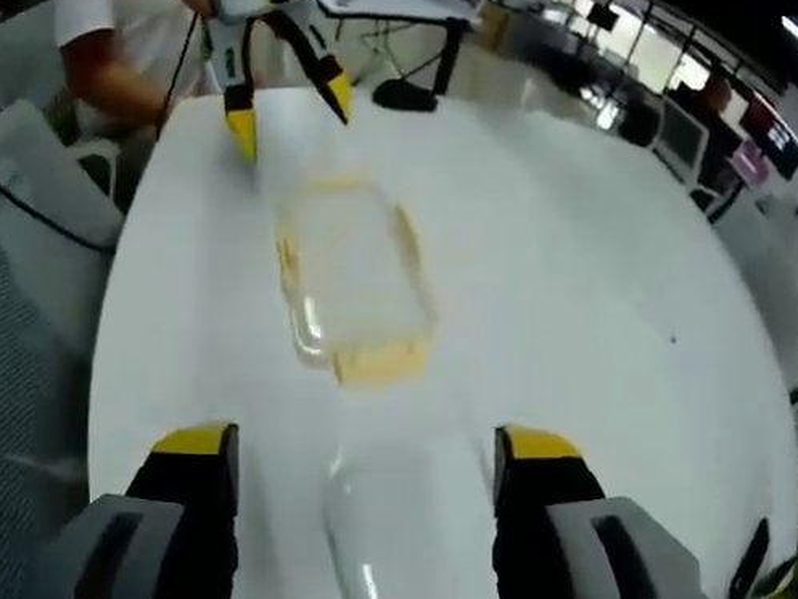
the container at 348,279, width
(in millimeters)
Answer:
113 mm
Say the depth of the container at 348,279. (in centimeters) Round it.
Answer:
27 cm
